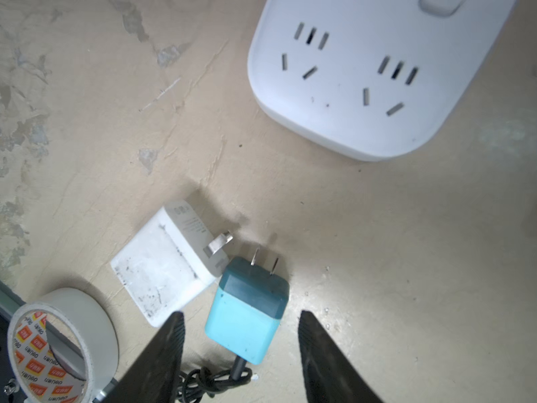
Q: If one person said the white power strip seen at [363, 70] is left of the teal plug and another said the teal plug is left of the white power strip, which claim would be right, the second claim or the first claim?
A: the second claim
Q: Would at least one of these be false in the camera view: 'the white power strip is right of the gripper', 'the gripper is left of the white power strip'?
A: no
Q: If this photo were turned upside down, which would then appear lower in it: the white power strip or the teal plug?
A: the white power strip
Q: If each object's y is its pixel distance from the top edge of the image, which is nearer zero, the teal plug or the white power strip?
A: the white power strip
